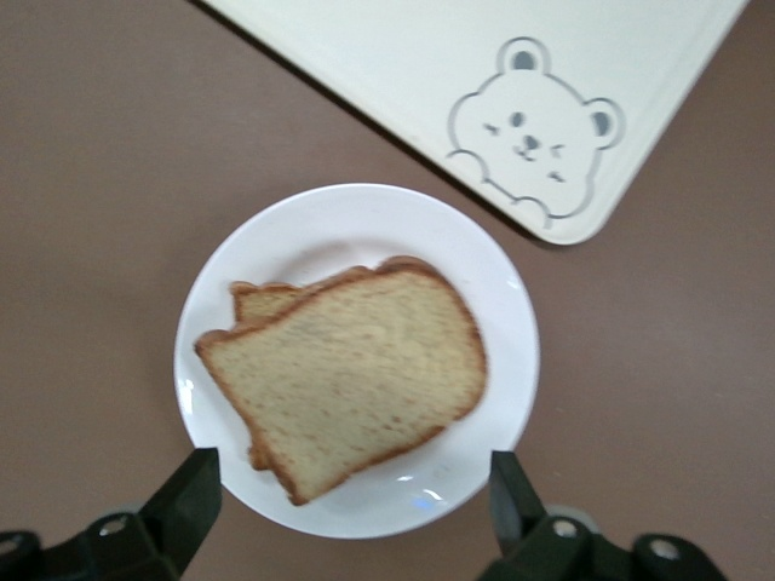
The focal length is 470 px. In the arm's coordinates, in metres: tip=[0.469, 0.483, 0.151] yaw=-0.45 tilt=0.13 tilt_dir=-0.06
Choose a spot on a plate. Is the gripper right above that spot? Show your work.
Plate: at (363, 223)
Going straight down, the gripper lands at: (348, 390)
Error right in the picture ≈ 0.014 m
Error up in the picture ≈ 0.095 m
Picture right, in the arm's axes = (cos(yaw), sin(yaw)) = (cos(-0.45), sin(-0.45)) = (0.900, -0.435)
Picture up, in the arm's axes = (-sin(yaw), cos(yaw)) = (0.435, 0.900)
Move = error right * picture right + error up * picture up = 0.014 * (0.900, -0.435) + 0.095 * (0.435, 0.900) = (0.054, 0.079) m
Target = tip + move = (0.469, 0.483) + (0.054, 0.079) = (0.523, 0.562) m
Length of the move = sqrt(0.054^2 + 0.079^2) = 0.096 m
Lined up (within 0.02 m)? 0.096 >= 0.02, so no
